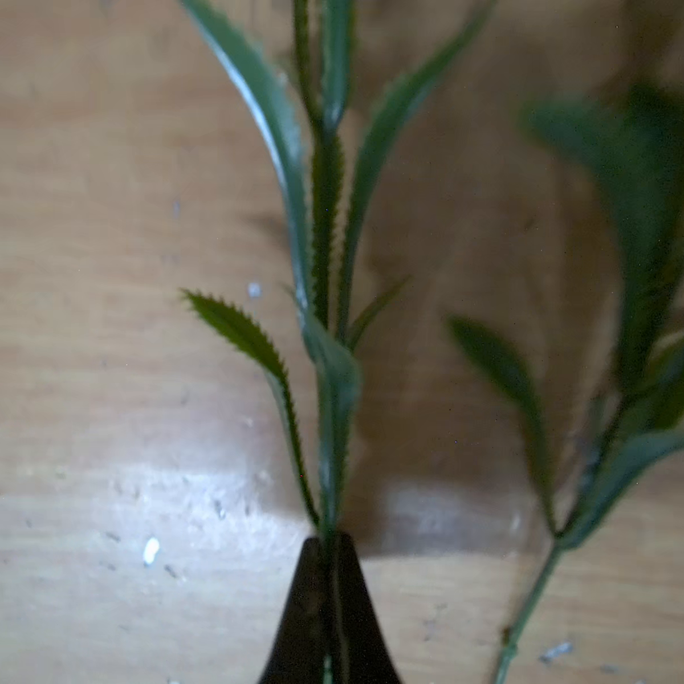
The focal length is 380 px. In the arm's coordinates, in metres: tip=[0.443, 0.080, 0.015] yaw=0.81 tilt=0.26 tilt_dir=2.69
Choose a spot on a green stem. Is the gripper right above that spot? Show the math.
Green stem: pixel (511, 635)
Spot straight below the gripper: (317, 547)
Error right in the image ≈ 0.050 m
Error up in the image ≈ -0.021 m
Image right, in the arm's axes = (cos(yaw), sin(yaw)) = (cos(0.81), sin(0.81)) = (0.689, 0.724)
Image up, in the arm's axes = (-sin(yaw), cos(yaw)) = (-0.724, 0.689)
Move = error right · image right + error up · image up = 0.050 · (0.689, 0.724) + (-0.021) · (-0.724, 0.689) = (0.050, 0.022) m
Target = tip + move = (0.443, 0.080) + (0.050, 0.022) = (0.493, 0.102) m
Distance to move = √(0.050² + 0.022²) = 0.055 m
Lined up (within 0.02 m)? 0.055 ≥ 0.02, so no
